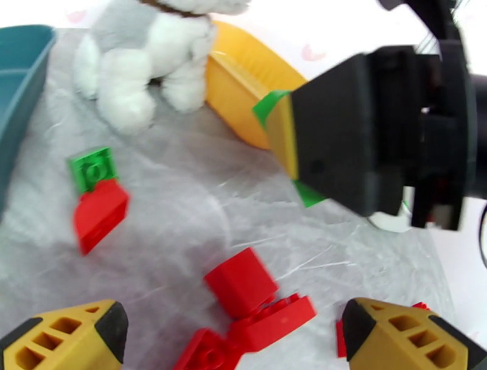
Relative to the end effector, the green lego near (92,167) falls on the left.
Along the tool axis, the green lego near (92,167) sits beyond the tool tip by 3.8 inches.
Along the tool axis, the red lego near (100,211) sits beyond the tool tip by 2.5 inches.
I can touch the yellow tray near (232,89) with my fingertips by moving 0.2 inches to the left, 2.4 inches up and 8.8 inches forward.
Ignoring sideways offset, the plush husky is ahead of the fingertips along the approach axis by 6.0 inches.
The up/down offset of the green lego near (92,167) from the tool axis, in the gripper's frame, is 0.9 inches up.
The left/right displacement of the plush husky relative to the tool tip is 3.2 inches to the left.
